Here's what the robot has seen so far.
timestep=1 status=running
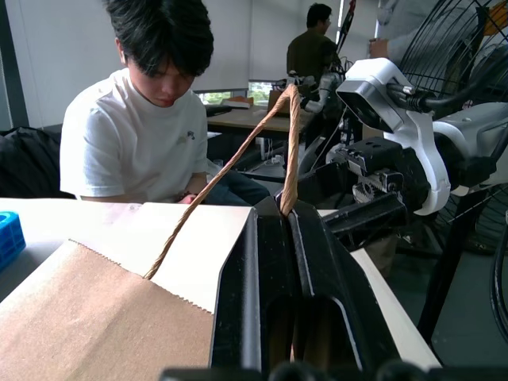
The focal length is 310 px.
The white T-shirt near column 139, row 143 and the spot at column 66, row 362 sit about 79.1 cm from each other.
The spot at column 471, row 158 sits 23.2 cm from the camera.
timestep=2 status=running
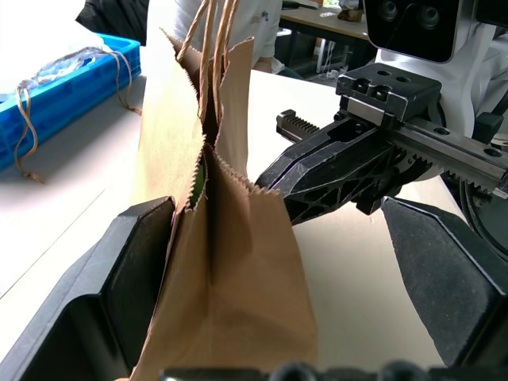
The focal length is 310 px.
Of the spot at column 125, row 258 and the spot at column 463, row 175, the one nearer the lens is the spot at column 125, row 258.
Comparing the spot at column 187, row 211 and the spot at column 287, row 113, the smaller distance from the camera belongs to the spot at column 187, row 211.
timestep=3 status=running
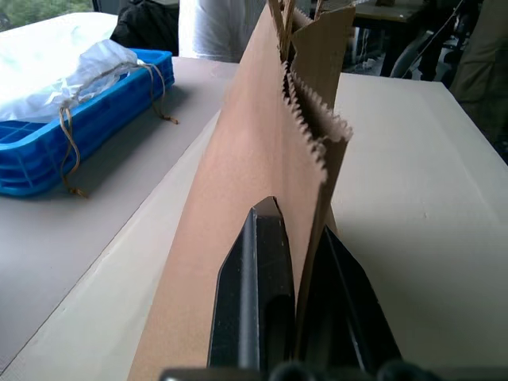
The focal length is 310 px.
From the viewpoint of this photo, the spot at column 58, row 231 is 27.3 cm away.
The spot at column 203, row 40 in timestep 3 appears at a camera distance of 84.4 cm.
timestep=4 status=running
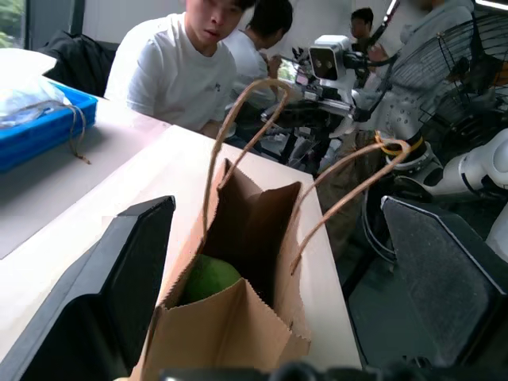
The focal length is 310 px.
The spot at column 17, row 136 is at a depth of 41.4 cm.
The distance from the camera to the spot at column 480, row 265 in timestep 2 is 6.2 cm.
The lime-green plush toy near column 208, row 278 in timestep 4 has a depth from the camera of 25.1 cm.
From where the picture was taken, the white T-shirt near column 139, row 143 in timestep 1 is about 83.3 cm away.
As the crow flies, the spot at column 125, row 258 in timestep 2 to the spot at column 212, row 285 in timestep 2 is 4.5 cm.
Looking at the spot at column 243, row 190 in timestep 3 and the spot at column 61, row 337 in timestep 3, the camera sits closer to the spot at column 243, row 190 in timestep 3.
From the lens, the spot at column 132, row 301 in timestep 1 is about 11.7 cm away.
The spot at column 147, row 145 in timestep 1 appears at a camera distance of 84.8 cm.
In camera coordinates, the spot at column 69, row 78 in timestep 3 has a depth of 37.7 cm.
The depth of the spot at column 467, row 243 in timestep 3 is 25.8 cm.
